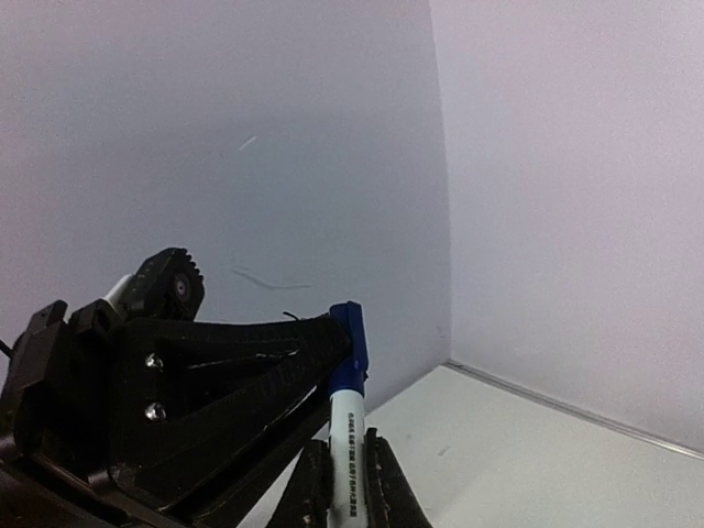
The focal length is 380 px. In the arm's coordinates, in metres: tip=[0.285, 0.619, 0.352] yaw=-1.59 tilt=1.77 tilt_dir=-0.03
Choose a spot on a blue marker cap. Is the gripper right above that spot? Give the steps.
Blue marker cap: pixel (350, 374)
Where the gripper would land: (352, 455)
Offset right in the image: about 0.002 m
Offset up in the image: about 0.023 m
Image right, in the arm's axes = (cos(yaw), sin(yaw)) = (cos(-1.59), sin(-1.59)) = (-0.019, -1.000)
Image up, in the arm's axes = (-sin(yaw), cos(yaw)) = (1.000, -0.019)
Move = offset right * image right + offset up * image up = 0.002 * (-0.019, -1.000) + 0.023 * (1.000, -0.019) = (0.023, -0.002) m
Goal = tip + move = (0.285, 0.619) + (0.023, -0.002) = (0.308, 0.617) m
Length of the move = sqrt(0.023^2 + (-0.002)^2) = 0.023 m
Lined up (within 0.02 m)? 0.023 >= 0.02, so no
